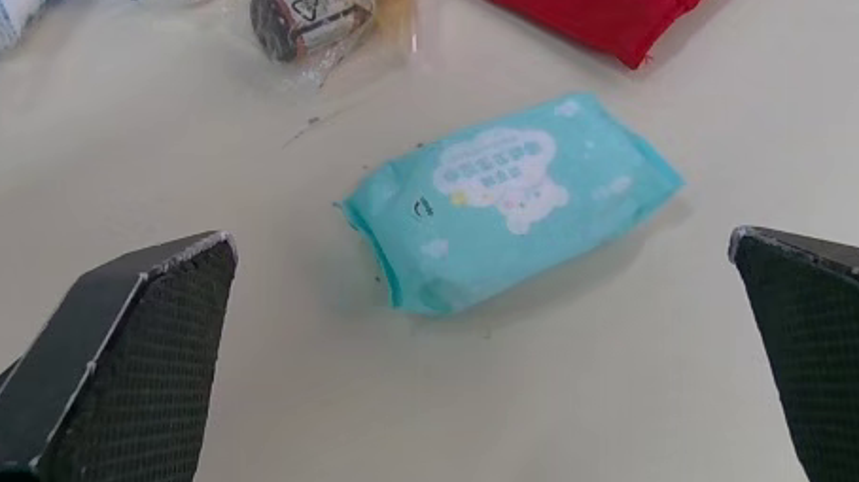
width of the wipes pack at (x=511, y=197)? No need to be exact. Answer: 5 cm.
